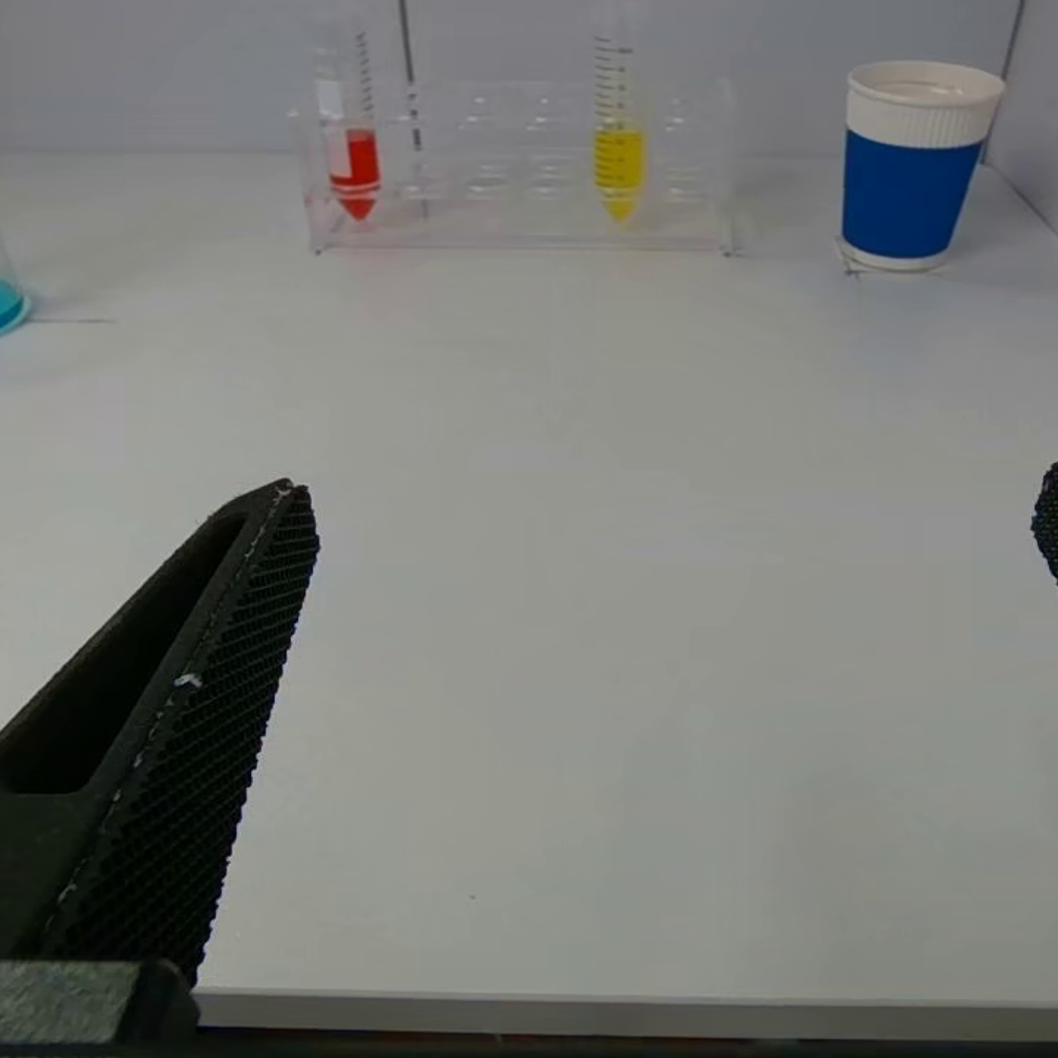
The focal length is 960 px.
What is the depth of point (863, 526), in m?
0.346
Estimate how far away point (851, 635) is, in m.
0.303
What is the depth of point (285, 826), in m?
0.247
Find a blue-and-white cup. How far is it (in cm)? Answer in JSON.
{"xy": [925, 105], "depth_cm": 45.5}
